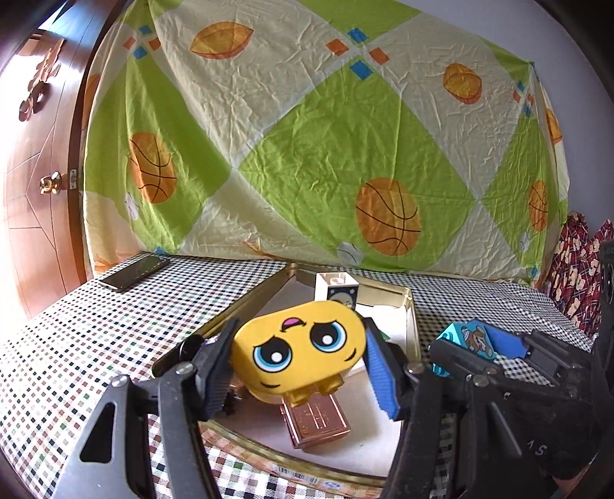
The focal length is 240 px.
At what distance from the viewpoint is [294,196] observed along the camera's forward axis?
43.7 centimetres

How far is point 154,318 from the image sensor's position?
269 mm

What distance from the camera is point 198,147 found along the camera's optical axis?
15.85 inches

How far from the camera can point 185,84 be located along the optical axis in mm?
340

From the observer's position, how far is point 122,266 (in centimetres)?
40.4

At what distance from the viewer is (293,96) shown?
36.0 cm

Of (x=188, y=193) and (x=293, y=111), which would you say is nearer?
(x=293, y=111)

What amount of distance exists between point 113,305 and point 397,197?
54.3 cm

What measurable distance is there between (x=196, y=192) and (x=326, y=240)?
0.943 feet

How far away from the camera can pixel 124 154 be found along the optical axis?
37.9cm

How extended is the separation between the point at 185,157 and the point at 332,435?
0.50 metres

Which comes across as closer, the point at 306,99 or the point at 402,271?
the point at 306,99

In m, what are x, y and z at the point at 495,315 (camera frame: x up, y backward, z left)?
(-0.106, -0.341, -0.393)

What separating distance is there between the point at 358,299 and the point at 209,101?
1.509 ft

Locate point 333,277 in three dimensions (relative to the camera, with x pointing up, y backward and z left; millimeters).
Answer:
(-14, -219, -32)

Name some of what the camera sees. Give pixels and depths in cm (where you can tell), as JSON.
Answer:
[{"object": "tin", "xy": [407, 306]}, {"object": "yellow block", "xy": [299, 351], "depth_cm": 9.5}]

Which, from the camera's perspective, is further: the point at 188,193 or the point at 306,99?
the point at 188,193

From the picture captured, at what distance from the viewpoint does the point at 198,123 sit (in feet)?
1.25
